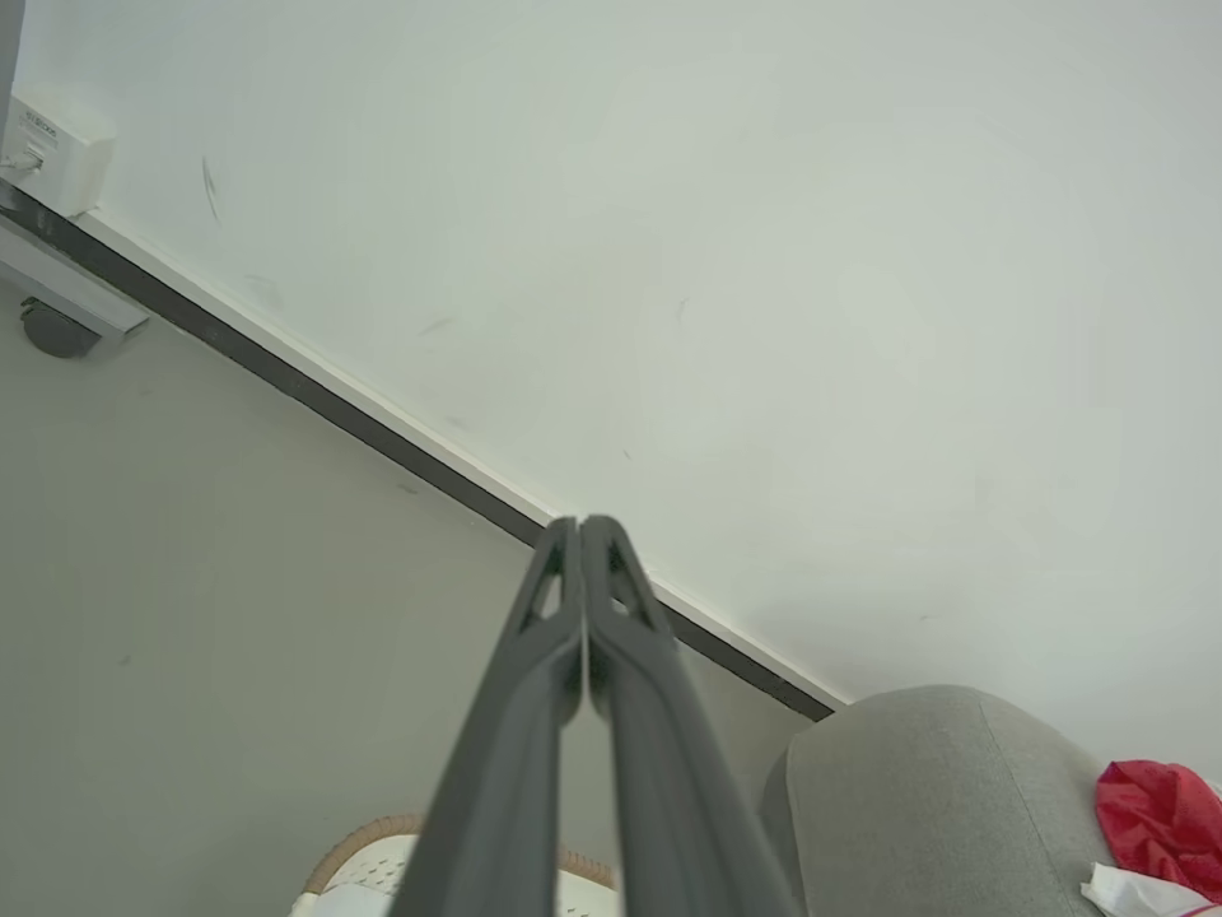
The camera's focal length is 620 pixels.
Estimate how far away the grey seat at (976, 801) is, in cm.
57.1
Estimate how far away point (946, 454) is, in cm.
70.7
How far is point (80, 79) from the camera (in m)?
0.576
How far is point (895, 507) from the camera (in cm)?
75.7
